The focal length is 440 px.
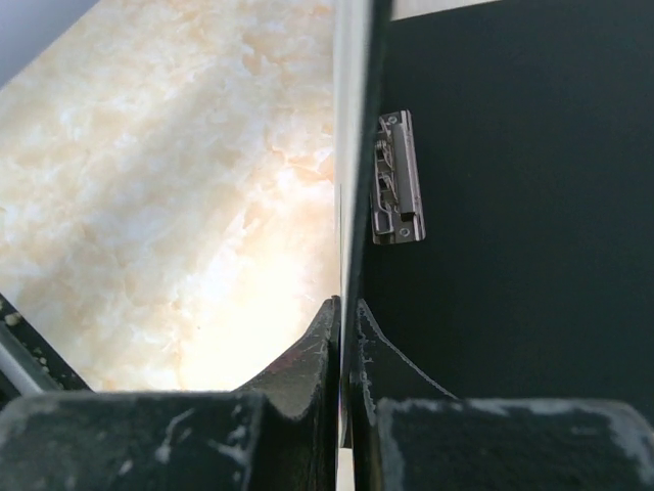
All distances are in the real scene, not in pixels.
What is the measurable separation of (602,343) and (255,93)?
29.1 centimetres

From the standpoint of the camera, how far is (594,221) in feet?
0.788

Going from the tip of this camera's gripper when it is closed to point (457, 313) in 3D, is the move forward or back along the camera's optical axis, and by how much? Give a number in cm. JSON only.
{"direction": "forward", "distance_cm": 9.0}

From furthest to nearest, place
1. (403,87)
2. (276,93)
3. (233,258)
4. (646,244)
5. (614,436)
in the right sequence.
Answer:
(276,93) > (403,87) > (233,258) > (646,244) > (614,436)

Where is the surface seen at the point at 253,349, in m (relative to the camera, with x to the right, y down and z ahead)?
(-0.042, 0.060, 0.260)

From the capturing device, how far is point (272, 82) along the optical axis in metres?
0.350

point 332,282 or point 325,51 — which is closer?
point 332,282

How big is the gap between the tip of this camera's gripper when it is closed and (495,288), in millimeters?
125

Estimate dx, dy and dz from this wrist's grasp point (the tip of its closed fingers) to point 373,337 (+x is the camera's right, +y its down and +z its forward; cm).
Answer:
(0.5, 0.1, -4.0)

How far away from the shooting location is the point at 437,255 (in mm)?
255

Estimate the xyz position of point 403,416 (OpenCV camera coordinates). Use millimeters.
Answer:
(6, 13, 34)

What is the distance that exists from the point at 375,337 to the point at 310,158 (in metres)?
0.218

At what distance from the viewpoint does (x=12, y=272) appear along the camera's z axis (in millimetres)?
331

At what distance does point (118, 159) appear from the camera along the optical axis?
354 mm

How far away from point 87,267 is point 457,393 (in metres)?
0.257

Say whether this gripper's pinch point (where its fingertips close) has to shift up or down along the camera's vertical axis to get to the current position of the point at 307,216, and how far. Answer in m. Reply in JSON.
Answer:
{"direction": "up", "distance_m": 0.040}

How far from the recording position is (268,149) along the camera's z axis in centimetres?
32.1

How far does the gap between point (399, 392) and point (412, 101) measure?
0.879 ft

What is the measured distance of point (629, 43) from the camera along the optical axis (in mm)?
284

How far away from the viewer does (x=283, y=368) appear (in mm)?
90

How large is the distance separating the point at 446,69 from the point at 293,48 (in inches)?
4.97

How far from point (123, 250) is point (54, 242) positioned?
60 mm

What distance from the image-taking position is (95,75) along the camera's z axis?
0.406 meters

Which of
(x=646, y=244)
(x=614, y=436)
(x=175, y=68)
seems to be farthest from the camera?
(x=175, y=68)

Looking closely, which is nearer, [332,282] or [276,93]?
[332,282]

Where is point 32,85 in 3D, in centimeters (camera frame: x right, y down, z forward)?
(-26.9, -14.6, 42.1)

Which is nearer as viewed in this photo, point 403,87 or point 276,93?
point 403,87
